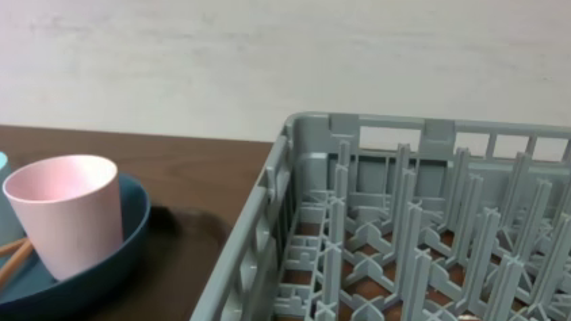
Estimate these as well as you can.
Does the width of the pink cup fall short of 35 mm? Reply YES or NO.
NO
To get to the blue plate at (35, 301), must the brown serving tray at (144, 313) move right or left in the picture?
left
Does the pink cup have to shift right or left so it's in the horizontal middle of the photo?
right
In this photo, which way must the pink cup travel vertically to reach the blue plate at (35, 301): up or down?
down
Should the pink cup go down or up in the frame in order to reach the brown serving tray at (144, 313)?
down
